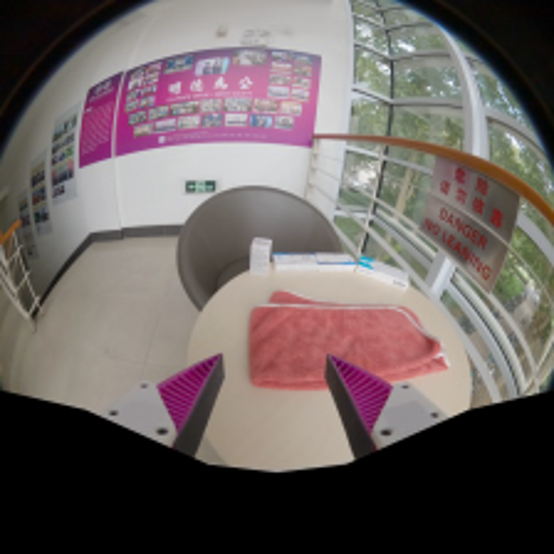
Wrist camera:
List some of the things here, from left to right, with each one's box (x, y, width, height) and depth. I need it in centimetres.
- gray chair: [176, 185, 165, 124]; 100.2 cm
- green exit sign: [185, 181, 30, 12]; 203.2 cm
- red towel: [250, 292, 198, 99]; 33.8 cm
- small white box: [250, 237, 22, 38]; 47.7 cm
- small white box: [272, 252, 45, 20]; 53.7 cm
- small white box: [317, 252, 39, 20]; 55.6 cm
- small white box: [356, 257, 55, 32]; 53.1 cm

